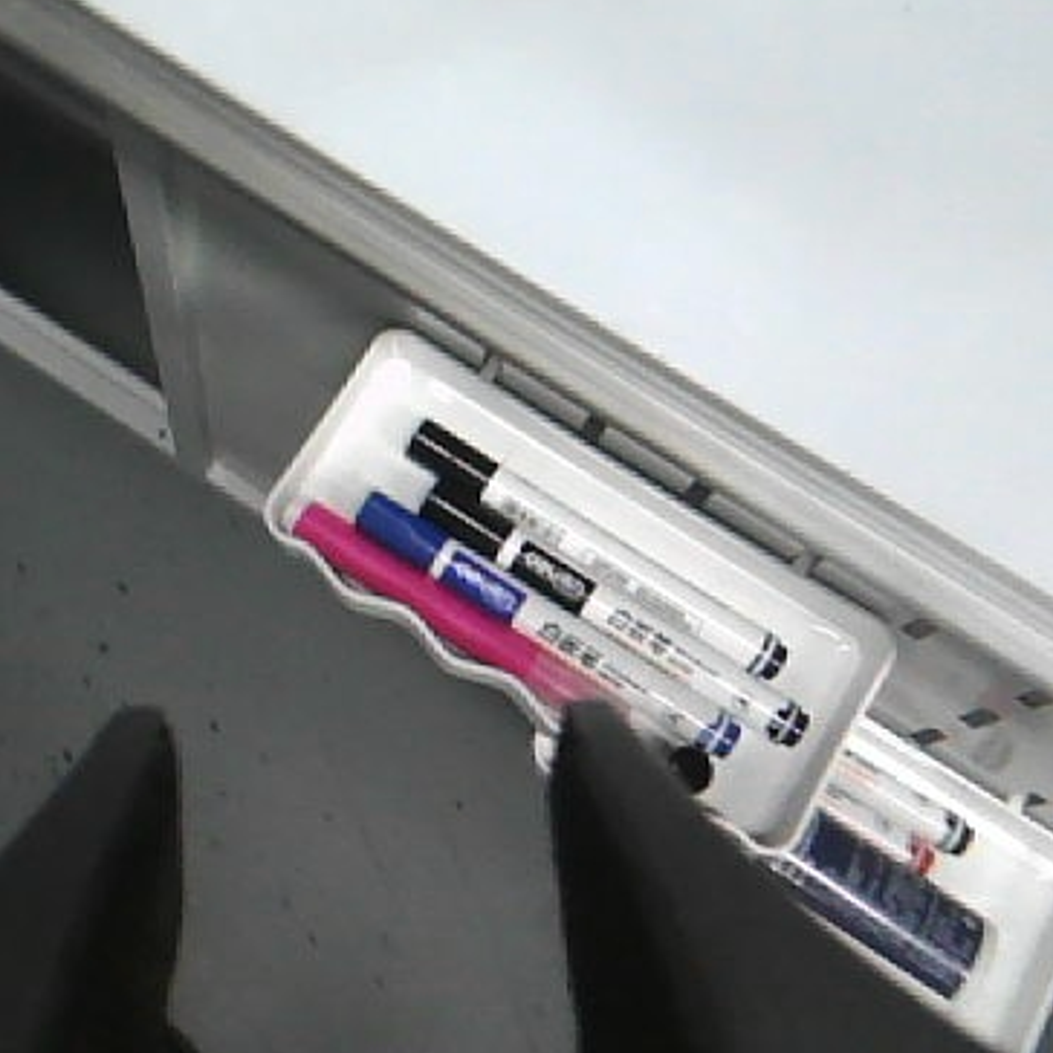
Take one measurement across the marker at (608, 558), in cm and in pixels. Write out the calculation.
Physical span ≈ 14.4 cm
Edges: (414, 437), (780, 666)
Span in pixels = √((780 - 414)² + (666 - 437)²) = 432 px
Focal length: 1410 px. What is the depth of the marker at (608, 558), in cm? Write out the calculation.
Depth = focal length · physical span / span in pixels = 1410 · 14.4 / 432 = 47.0 cm
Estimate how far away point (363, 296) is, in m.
0.491
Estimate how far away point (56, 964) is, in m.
0.077
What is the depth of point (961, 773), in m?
0.530
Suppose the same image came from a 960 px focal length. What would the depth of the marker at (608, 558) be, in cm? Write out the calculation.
Depth = focal length · physical span / span in pixels = 960 · 14.4 / 432 = 32.0 cm
